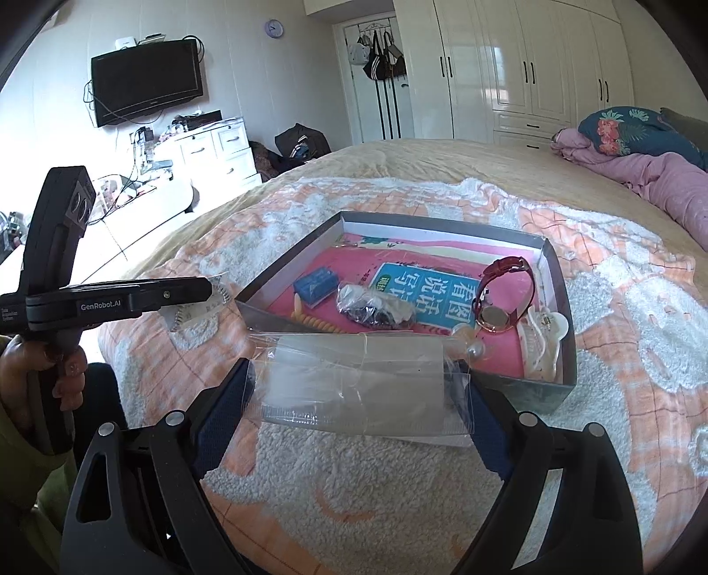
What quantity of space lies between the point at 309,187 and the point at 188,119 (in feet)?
4.040

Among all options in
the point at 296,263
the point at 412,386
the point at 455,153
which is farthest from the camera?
the point at 455,153

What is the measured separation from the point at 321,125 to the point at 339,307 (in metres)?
2.986

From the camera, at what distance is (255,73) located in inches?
63.58

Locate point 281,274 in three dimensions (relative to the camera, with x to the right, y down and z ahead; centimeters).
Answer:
(-8.3, -2.0, 31.2)

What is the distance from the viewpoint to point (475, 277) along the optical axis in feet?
0.945

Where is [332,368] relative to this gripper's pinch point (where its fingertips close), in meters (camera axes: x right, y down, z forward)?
(-0.008, -0.007, -0.027)

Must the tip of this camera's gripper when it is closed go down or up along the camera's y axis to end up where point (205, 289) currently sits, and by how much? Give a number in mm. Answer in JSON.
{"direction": "up", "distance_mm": 38}

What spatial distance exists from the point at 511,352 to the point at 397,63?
11.282 feet

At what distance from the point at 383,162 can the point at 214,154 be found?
1068 millimetres

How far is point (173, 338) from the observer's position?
0.268 meters

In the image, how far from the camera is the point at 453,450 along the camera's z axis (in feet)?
0.479

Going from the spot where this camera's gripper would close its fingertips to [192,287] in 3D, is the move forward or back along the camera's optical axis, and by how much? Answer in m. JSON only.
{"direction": "forward", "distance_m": 0.046}

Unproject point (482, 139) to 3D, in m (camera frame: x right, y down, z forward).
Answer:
(1.241, -1.440, 2.078)

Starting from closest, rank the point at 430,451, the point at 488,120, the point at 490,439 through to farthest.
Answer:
the point at 490,439 < the point at 430,451 < the point at 488,120

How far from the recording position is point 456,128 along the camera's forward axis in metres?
2.130

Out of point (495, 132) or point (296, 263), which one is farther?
point (495, 132)

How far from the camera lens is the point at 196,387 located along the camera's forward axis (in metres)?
0.211

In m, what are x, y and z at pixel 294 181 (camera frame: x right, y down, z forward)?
(-0.182, -0.343, 0.793)

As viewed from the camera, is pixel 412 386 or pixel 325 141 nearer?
pixel 412 386

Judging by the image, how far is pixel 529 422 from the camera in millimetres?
63

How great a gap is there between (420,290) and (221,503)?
271 mm

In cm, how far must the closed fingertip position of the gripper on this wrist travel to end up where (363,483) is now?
8.3

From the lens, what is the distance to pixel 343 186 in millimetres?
663

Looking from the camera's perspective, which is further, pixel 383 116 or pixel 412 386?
pixel 383 116

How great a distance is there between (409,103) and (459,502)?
3.489m

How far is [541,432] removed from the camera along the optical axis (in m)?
0.058
